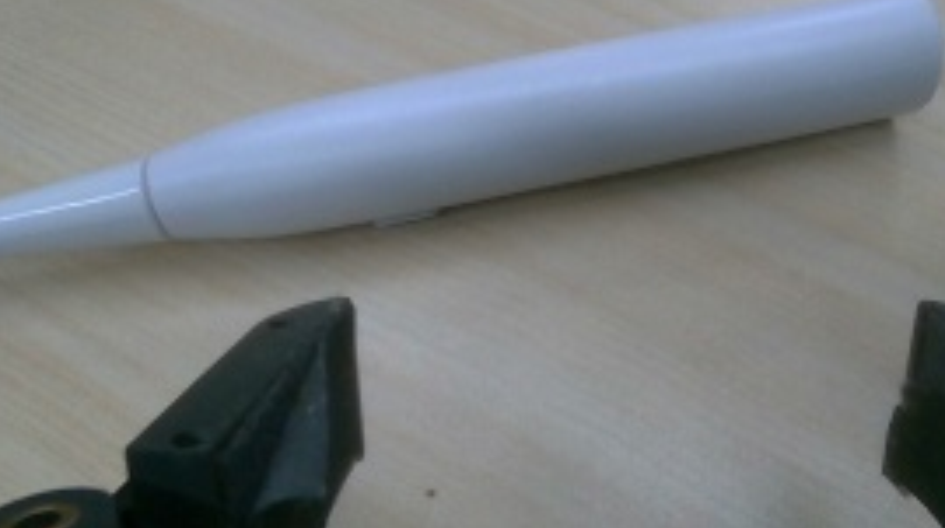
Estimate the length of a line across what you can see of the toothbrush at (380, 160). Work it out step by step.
True size ≈ 2.6 cm
Opposite edges: (366, 88), (393, 221)
Apparent size = √((393 − 366)² + (221 − 88)²) = 136 px
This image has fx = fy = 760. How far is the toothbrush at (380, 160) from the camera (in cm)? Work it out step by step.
Depth = focal length × true size ÷ apparent size = 760 × 2.6 ÷ 136 = 14.5 cm
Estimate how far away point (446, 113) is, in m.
0.141
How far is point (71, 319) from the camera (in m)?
0.144
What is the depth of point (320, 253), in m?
0.150
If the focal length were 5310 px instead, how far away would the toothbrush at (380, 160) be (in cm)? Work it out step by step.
Depth = focal length × true size ÷ apparent size = 5310 × 2.6 ÷ 136 = 101.5 cm
